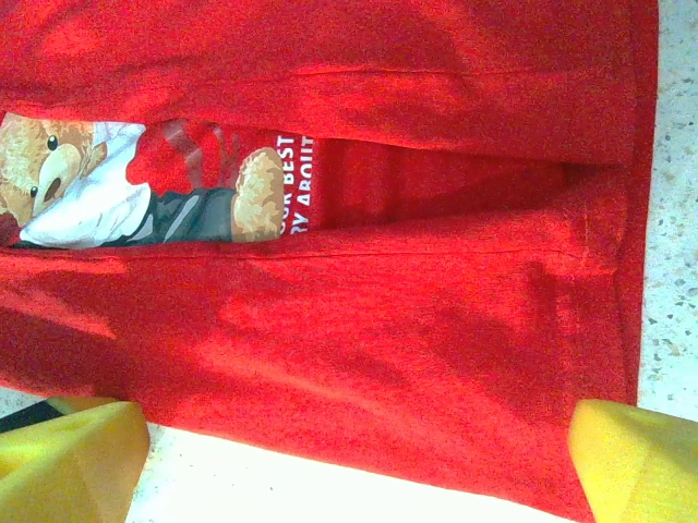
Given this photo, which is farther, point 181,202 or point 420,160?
point 181,202

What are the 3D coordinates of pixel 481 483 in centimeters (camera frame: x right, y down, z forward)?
(5.4, 9.0, 17.5)

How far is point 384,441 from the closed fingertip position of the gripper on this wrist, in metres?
0.11

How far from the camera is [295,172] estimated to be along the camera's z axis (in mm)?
212

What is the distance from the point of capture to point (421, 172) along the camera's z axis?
184 mm

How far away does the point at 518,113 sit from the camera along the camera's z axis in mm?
158

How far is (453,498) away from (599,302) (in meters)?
0.10

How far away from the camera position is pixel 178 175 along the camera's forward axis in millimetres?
241

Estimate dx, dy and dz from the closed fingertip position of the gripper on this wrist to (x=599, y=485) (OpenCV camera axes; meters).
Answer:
(0.048, 0.009, -0.009)

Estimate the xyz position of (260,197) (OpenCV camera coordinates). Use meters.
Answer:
(-0.047, -0.035, 0.221)

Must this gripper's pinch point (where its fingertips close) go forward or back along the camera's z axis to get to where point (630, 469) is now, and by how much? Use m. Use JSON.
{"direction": "back", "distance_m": 0.019}

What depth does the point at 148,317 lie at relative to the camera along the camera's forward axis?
0.24m

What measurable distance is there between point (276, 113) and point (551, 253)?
0.13m

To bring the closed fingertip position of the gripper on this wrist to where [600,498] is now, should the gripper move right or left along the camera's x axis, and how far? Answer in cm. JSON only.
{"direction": "right", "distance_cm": 4.8}

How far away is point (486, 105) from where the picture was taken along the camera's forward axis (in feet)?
0.53

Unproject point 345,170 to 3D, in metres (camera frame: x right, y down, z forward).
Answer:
(-0.003, -0.044, 0.199)

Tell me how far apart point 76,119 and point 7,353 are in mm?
166

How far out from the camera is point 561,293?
16.2cm

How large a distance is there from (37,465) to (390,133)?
0.16 meters

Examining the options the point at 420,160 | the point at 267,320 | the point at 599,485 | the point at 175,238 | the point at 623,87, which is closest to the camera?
the point at 599,485

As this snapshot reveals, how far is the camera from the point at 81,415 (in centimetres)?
8.5

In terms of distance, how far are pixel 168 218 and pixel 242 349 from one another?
0.09m

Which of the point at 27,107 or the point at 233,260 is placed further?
the point at 27,107

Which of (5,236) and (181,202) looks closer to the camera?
(181,202)

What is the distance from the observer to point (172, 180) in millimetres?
243

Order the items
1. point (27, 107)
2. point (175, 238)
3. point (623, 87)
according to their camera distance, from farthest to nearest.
point (27, 107)
point (175, 238)
point (623, 87)

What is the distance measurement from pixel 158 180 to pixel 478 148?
179mm
